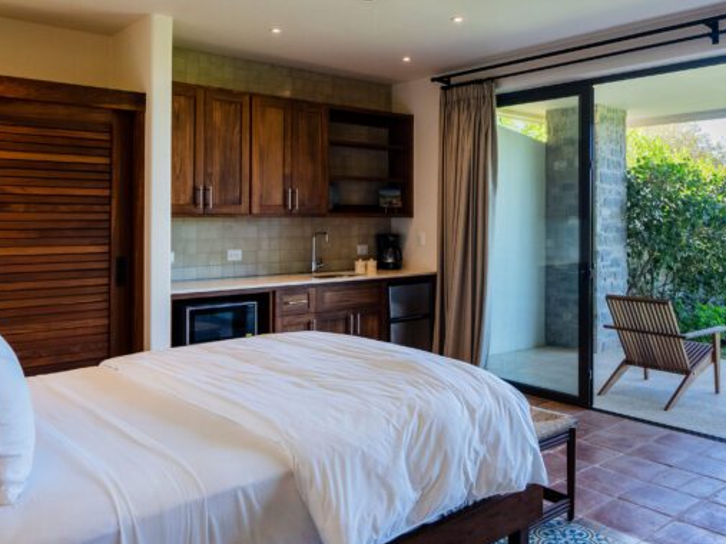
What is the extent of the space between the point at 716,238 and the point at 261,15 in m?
5.56

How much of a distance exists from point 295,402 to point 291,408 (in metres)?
0.07

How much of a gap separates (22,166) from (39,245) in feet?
1.55

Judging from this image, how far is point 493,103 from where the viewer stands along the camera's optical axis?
515cm

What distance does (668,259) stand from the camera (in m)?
7.12

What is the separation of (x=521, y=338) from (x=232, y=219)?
2.49m

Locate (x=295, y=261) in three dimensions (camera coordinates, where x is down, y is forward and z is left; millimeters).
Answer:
(-109, 5759, 536)

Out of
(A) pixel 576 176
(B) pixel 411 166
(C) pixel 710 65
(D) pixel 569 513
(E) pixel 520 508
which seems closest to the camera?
(E) pixel 520 508

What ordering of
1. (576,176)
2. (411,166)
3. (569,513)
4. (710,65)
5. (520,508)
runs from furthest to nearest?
(411,166), (576,176), (710,65), (569,513), (520,508)

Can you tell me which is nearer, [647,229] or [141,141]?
[141,141]

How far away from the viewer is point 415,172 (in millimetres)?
5982

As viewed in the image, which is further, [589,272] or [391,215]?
[391,215]

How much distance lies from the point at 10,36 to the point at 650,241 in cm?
605

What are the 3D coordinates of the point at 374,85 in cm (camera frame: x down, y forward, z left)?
(-174, 616, -12)

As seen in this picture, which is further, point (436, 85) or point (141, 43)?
point (436, 85)

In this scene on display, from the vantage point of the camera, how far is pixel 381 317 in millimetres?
5499

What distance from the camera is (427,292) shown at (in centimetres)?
581

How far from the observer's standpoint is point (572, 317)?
16.6ft

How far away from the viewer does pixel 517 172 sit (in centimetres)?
532

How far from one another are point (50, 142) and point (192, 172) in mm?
928

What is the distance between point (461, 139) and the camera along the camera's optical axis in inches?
212

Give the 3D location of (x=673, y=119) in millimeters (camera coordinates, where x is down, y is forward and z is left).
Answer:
(-1639, 6887, -3345)

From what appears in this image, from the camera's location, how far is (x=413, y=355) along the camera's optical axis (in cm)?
300
